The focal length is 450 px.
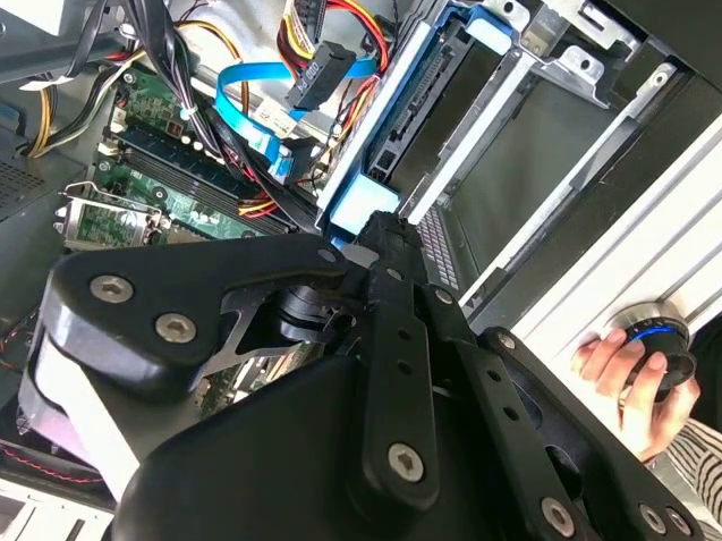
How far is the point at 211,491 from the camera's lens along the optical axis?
5.4 centimetres

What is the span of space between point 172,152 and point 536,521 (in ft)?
1.038

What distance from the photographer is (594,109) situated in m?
0.211

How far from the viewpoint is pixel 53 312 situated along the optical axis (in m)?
0.066

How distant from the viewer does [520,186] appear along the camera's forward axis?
0.843ft

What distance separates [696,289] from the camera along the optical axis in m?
0.404

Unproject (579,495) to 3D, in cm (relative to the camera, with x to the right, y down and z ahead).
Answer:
(4.5, 4.6, 9.2)

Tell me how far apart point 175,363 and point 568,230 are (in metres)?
0.164

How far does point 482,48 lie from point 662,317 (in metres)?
0.347

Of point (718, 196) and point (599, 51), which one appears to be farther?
point (718, 196)

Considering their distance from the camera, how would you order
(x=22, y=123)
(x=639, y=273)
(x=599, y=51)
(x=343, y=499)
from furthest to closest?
(x=639, y=273) → (x=22, y=123) → (x=599, y=51) → (x=343, y=499)

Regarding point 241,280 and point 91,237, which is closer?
point 241,280

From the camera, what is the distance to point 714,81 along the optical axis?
0.497 feet

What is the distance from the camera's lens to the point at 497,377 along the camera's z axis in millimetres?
94

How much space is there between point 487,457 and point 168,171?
1.010ft

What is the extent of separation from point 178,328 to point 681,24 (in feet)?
0.573

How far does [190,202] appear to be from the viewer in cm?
35.1

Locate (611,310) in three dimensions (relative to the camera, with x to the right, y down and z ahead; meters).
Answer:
(0.234, 0.037, 0.418)

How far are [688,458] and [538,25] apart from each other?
766 mm

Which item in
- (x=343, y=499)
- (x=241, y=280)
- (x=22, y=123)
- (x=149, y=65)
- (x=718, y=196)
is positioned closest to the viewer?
(x=343, y=499)

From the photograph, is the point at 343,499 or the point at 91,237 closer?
the point at 343,499

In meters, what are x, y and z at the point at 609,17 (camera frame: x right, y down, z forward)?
(0.082, -0.084, 0.147)

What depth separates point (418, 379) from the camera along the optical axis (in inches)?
3.20
